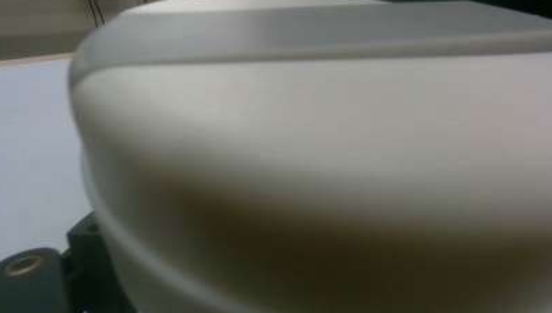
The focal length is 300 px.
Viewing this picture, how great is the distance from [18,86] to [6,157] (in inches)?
5.01

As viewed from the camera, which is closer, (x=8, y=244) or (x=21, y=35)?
(x=8, y=244)

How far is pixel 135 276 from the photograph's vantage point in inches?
2.25

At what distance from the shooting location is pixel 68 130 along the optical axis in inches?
9.27

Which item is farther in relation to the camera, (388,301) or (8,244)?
(8,244)

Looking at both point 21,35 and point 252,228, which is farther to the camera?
point 21,35

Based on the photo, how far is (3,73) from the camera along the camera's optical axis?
31.0 cm

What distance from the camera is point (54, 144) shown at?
0.724ft

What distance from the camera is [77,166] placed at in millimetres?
203

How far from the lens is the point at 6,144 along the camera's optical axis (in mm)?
217

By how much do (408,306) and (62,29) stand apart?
4.928ft

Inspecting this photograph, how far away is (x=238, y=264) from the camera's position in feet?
0.179

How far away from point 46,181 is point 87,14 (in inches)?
51.41

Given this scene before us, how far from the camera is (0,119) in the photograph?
24.3 cm

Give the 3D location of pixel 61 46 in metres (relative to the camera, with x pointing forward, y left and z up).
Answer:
(1.194, 0.860, 0.441)

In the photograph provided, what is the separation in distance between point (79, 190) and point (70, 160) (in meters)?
0.035

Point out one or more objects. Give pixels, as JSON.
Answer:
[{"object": "container", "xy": [329, 166]}]

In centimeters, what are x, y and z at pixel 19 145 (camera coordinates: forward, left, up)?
(21.7, 18.7, 0.8)
